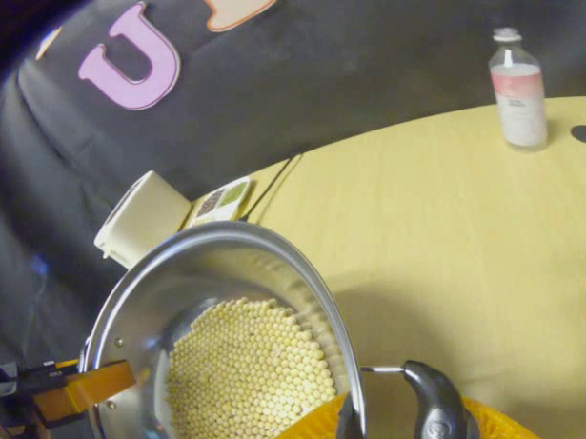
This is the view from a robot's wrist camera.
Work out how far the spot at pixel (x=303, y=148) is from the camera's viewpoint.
Roughly 61.6 cm.
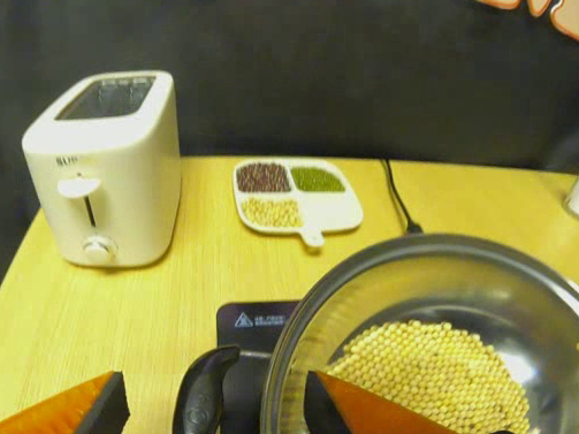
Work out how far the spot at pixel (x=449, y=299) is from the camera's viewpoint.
Roughly 23.8 cm.
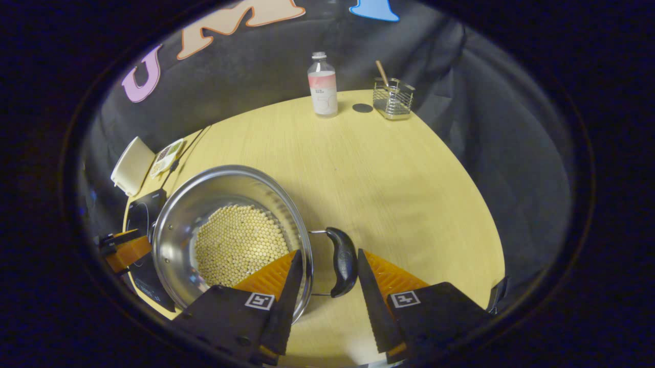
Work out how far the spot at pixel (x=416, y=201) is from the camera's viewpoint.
Roughly 23.6 cm.
